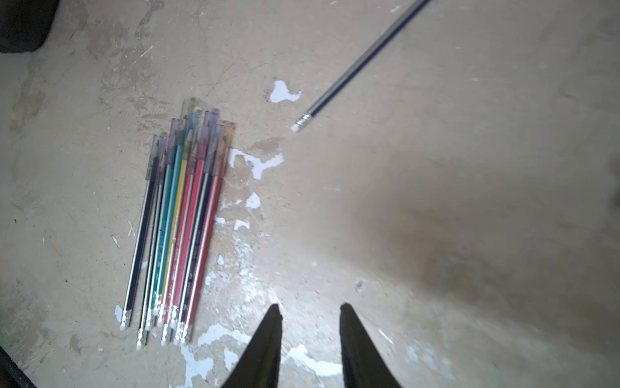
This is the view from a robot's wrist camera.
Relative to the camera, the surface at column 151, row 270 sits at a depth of 21.9 centimeters.
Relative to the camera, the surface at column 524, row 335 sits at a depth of 13.4 centimeters.
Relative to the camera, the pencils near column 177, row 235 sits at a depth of 21.4 centimeters.
